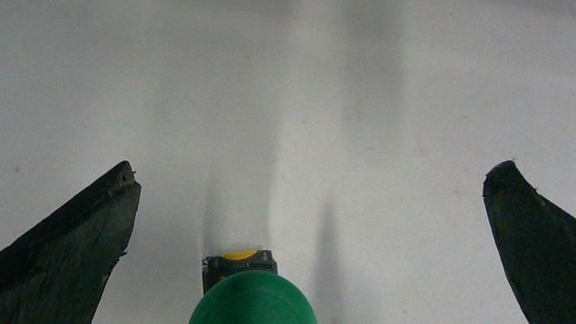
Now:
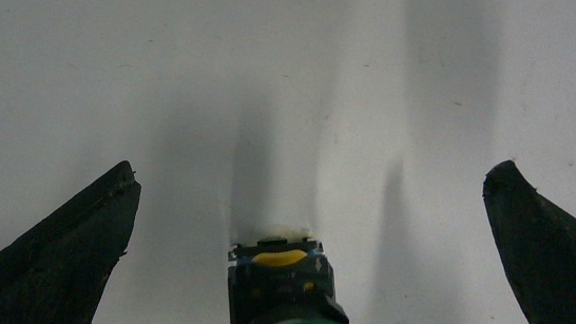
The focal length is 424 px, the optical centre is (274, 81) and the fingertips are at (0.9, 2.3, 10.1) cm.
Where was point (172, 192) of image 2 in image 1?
[158, 220]
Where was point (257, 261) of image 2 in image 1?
[223, 256]
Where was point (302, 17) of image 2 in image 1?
[256, 87]
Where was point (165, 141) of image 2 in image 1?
[153, 182]
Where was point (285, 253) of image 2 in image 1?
[243, 252]
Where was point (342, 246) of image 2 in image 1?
[288, 259]
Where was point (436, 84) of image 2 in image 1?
[355, 135]
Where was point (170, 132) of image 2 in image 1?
[158, 175]
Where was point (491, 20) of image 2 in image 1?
[394, 87]
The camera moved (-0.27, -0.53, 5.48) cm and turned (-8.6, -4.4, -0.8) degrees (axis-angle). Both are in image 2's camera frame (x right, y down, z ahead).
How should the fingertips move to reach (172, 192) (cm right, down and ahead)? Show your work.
Match in image 1: (158, 220)
Lens distortion: small
With the camera's turn undone = (158, 220) rotated by (8.6, 4.4, 0.8) degrees = (194, 149)
Shift in y = 149 - 192 = -43 px
Pixels from centre = 149 - 81 = 68 px
Depth = (focal length × move down - pixels from centre × move ahead) / shift = (424 × (-0.53) - 68 × 5.48) / (-43) = (-224.72 - 372.64) / (-43) = -597.36 / (-43) = 13.9 cm
Right of the camera = (x - centre x) × depth / focal length = (172 - 274) × 13.9 / 424 = -3.3 cm
Down from the camera = (y - centre y) × depth / focal length = (192 - 81) × 13.9 / 424 = 3.6 cm
Offset = (right, down, depth) - fingertips = (-3.3, 3.6, 13.9) - (0.9, 2.3, 10.1) = (-4.2, 1.3, 3.8) cm
Between the fingers? no
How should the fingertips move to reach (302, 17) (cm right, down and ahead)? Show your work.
Match in image 1: (256, 87)
Lens distortion: small
With the camera's turn undone = (256, 87) rotated by (8.6, 4.4, 0.8) degrees = (289, 23)
Shift in x = 289 - 302 = -13 px
Pixels from centre = 289 - 274 = 15 px
Depth = (focal length × move right - pixels from centre × move ahead) / shift = (424 × (-0.27) - 15 × 5.48) / (-13) = (-114.48 - 82.2) / (-13) = -196.68 / (-13) = 15.1 cm
Right of the camera = (x - centre x) × depth / focal length = (302 - 274) × 15.1 / 424 = 1.0 cm
Down from the camera = (y - centre y) × depth / focal length = (17 - 81) × 15.1 / 424 = -2.3 cm
Offset = (right, down, depth) - fingertips = (1.0, -2.3, 15.1) - (0.9, 2.3, 10.1) = (0.1, -4.6, 5.0) cm
Between the fingers? no
